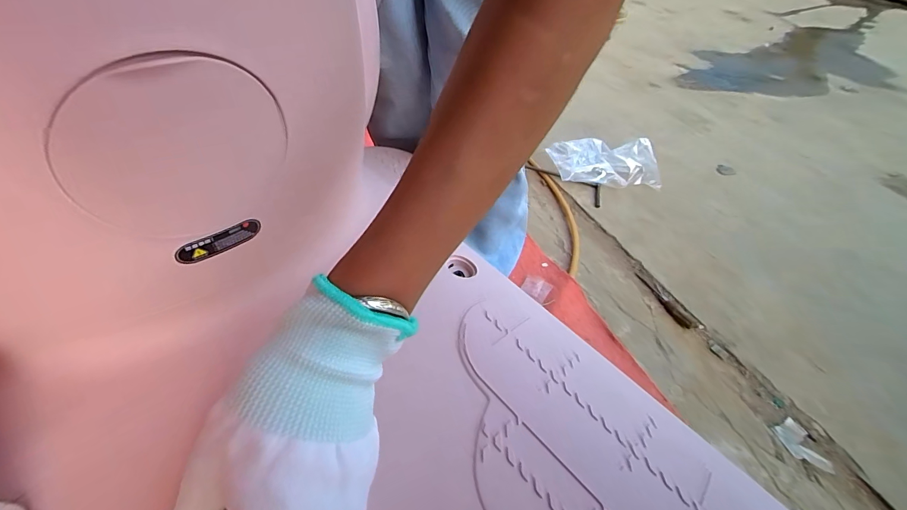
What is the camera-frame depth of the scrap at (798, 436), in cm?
61.0
